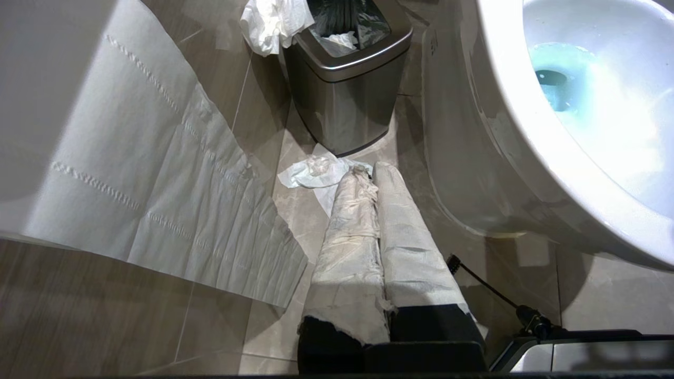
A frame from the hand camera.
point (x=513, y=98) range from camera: 352 mm
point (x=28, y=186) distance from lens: 109 mm
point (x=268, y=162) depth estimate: 743 mm
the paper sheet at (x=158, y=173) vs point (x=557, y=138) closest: the paper sheet at (x=158, y=173)
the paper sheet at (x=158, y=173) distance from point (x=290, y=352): 589 mm
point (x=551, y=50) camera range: 557 mm
